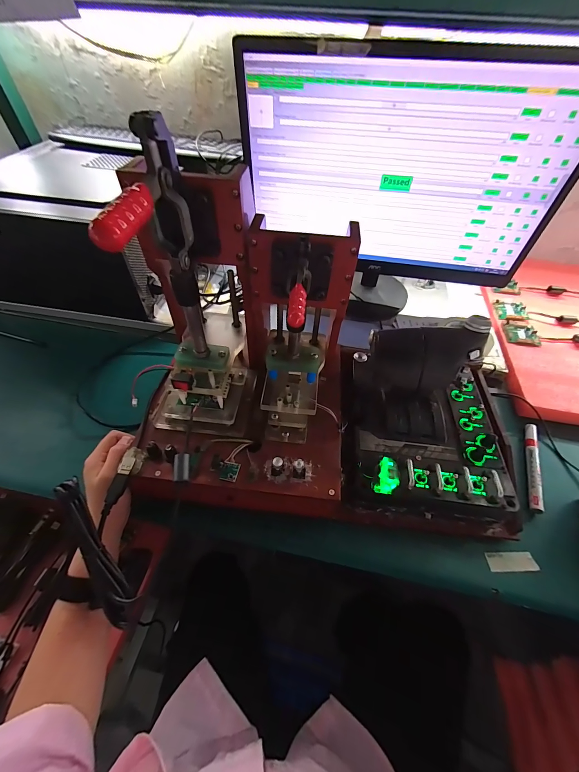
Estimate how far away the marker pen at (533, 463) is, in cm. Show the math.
Edges: (530, 423), (536, 513)
Physical size parallel to the image plane ≈ 13.1 cm
Size in the image = sqrt((536 - 530)^2 + (513 - 423)^2) = 90 px
Focal length ≈ 300 px
Depth = focal length * physical size / size in the image = 300 * 13.1 / 90 = 43.7 cm
